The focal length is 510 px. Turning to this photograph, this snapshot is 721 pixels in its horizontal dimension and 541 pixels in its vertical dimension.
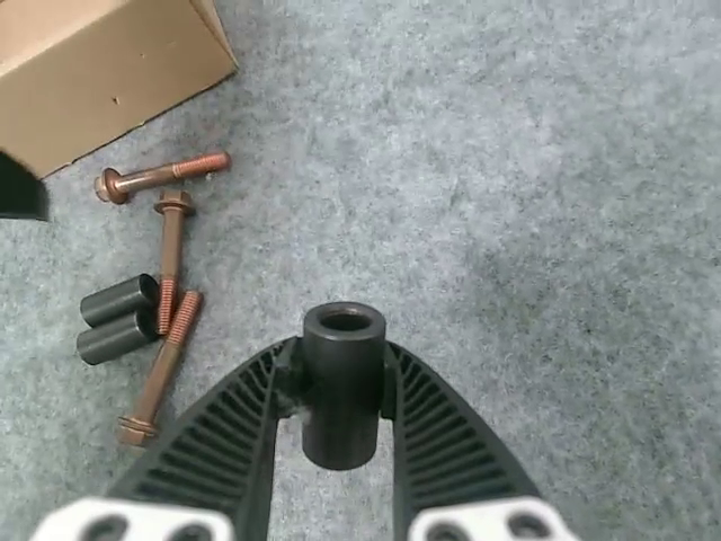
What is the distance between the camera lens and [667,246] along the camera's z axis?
8.34 inches

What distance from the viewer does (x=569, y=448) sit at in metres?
0.196

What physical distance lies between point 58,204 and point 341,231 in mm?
179

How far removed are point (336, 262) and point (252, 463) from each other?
0.160 m

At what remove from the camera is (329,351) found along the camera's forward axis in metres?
0.111

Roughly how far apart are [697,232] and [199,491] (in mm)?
214

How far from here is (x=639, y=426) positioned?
0.193 m

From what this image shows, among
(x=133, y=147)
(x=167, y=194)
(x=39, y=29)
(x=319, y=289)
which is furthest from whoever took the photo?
(x=39, y=29)

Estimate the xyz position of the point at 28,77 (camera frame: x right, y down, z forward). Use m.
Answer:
(-0.170, -0.096, 0.251)

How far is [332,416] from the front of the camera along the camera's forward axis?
0.117 meters

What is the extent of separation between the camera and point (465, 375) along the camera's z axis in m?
0.214

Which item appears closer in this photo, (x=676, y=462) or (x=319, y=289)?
(x=676, y=462)

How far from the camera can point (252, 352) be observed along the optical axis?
0.788 feet

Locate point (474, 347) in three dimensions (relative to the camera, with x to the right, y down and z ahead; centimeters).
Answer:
(4.4, 3.3, 21.7)

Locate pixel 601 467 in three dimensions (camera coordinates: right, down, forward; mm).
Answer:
(86, 74, 192)

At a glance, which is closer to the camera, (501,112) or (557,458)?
(557,458)

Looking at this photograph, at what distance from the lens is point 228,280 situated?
25.6 cm

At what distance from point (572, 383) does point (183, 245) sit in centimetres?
20.0

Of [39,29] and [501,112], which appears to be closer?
[501,112]

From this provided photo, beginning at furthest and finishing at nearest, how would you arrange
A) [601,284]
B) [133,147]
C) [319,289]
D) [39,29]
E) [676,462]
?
[39,29], [133,147], [319,289], [601,284], [676,462]

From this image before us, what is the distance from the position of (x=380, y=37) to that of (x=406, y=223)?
11.6 cm

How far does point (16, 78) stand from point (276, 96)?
127 mm

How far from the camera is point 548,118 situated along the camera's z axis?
9.57 inches
